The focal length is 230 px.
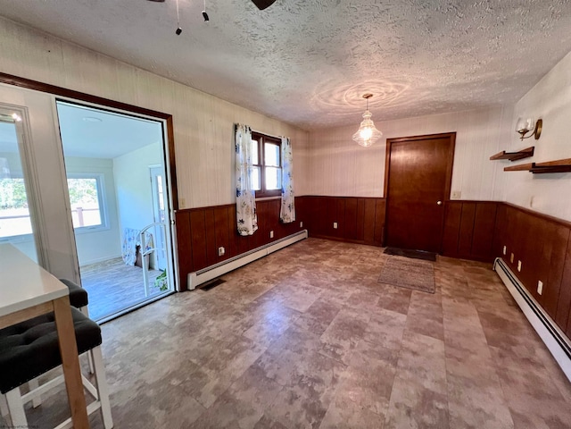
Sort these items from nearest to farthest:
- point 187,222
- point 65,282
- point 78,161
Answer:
point 65,282 < point 187,222 < point 78,161

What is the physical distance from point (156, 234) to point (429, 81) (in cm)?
493

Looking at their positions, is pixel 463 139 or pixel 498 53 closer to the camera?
pixel 498 53

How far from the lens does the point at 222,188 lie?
3.26 meters

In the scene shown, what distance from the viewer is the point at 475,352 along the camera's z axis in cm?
175

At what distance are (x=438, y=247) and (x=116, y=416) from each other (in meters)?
4.56

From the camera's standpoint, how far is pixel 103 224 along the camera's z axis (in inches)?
208

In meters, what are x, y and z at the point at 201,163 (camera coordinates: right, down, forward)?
(-1.06, -0.64, 2.92)

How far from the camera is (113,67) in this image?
207cm

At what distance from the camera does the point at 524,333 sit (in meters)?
1.95

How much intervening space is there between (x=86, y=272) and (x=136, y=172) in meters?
2.19

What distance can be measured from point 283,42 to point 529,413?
286 centimetres

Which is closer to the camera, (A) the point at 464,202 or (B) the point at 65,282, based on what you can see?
(B) the point at 65,282

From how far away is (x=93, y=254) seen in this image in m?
5.08

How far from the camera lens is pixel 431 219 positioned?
4.05 meters

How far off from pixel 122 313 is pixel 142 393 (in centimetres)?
111

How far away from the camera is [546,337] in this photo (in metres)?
1.82

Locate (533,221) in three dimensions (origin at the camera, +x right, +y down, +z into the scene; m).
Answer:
(2.46, 0.07, 2.32)

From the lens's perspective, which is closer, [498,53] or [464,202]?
[498,53]

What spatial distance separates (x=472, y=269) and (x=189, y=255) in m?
3.89

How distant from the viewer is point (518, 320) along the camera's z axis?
214 cm

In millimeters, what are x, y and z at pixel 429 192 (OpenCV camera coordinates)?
(2482, -376, 4008)

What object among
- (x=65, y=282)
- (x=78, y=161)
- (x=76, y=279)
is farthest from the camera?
(x=78, y=161)
